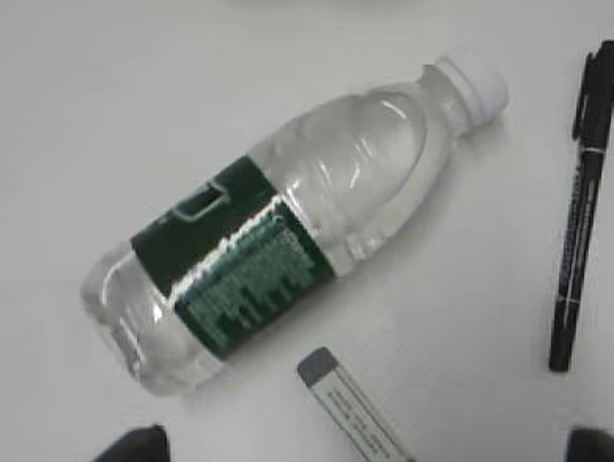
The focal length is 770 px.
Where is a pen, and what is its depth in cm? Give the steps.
Pixel: (592, 119)
Edge pixels: (550, 368), (606, 42)
Span in the image = sqrt((606 - 550)^2 + (368 - 42)^2) = 331 px
Physical span: about 13.7 cm
Distance = focal length * physical span / span in the image = 770 * 13.7 / 331 = 31.9 cm
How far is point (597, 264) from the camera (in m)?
0.315
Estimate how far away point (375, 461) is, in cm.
29.4
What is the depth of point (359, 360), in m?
0.313
